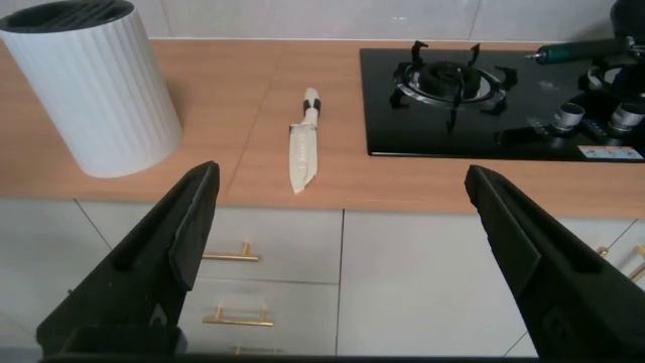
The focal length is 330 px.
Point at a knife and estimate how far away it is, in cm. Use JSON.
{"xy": [304, 151], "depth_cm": 49.0}
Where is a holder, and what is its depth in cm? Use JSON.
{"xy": [101, 91], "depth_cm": 39.4}
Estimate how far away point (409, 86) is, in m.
0.656
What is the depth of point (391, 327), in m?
0.763
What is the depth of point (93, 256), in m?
0.590
